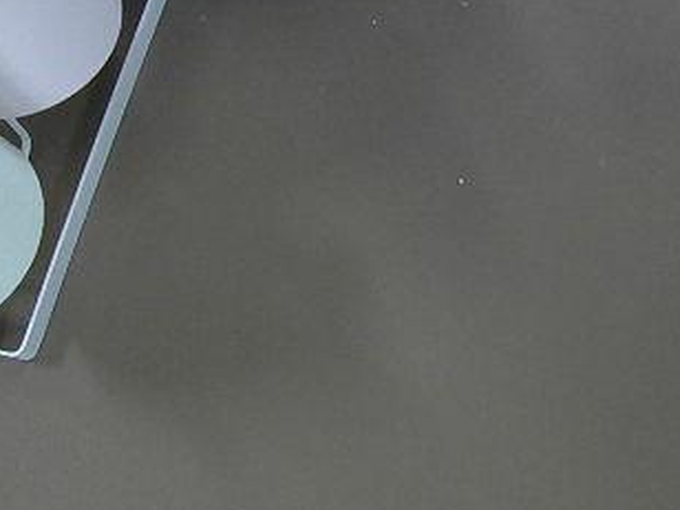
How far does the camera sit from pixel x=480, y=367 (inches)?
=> I'd estimate 16.1 in.
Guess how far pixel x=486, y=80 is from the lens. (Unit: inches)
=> Looks like 17.0 in.
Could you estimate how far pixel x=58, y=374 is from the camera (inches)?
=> Somewhere near 16.5 in.
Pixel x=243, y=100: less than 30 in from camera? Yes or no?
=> yes
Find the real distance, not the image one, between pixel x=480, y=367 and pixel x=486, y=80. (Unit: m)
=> Close to 0.121 m.
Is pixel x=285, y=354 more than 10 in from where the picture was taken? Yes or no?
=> yes
